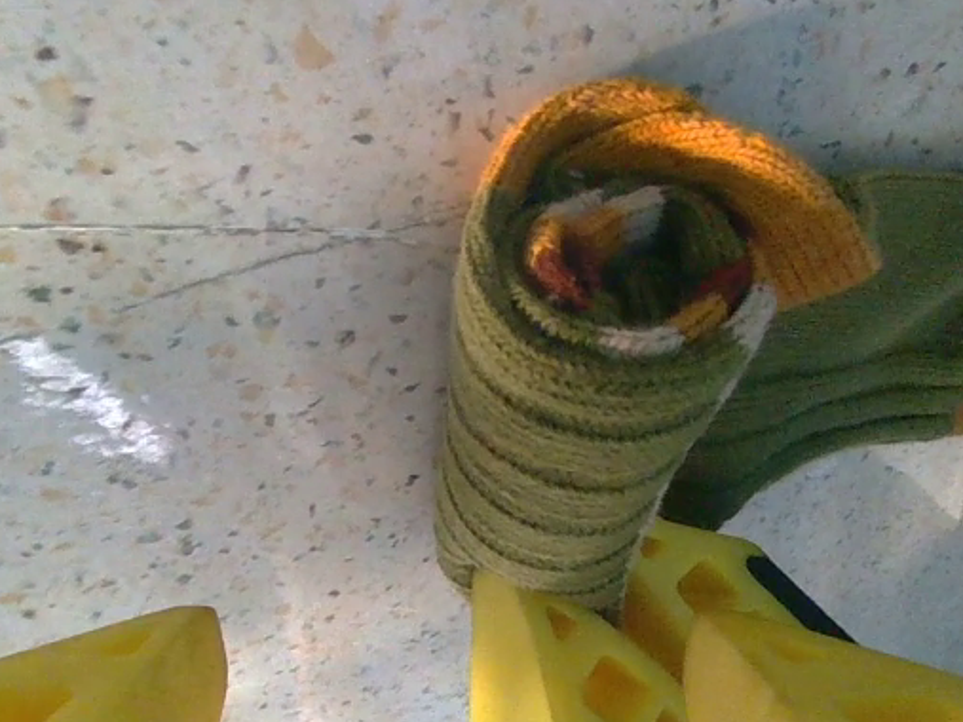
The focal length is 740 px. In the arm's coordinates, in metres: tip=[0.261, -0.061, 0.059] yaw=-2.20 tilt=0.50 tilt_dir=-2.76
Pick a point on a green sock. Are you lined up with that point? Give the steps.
Green sock: at (933, 348)
Going straight down, the gripper lands at: (329, 396)
Gap right in the picture: about 0.145 m
Gap up in the picture: about -0.029 m (as if seen from straight overhead; perspective puts the point's pixel above the landing spot)
Picture right, in the arm's axes = (cos(yaw), sin(yaw)) = (cos(-2.20), sin(-2.20)) = (-0.589, -0.808)
Picture up, in the arm's axes = (-sin(yaw), cos(yaw)) = (0.808, -0.589)
Move = gap right * picture right + gap up * picture up = 0.145 * (-0.589, -0.808) + (-0.029) * (0.808, -0.589) = (-0.109, -0.100) m
Target = tip + move = (0.261, -0.061) + (-0.109, -0.100) = (0.152, -0.161) m
Length of the move = sqrt((-0.109)^2 + (-0.100)^2) = 0.148 m
Lined up (within 0.02 m)? 0.148 >= 0.02, so no
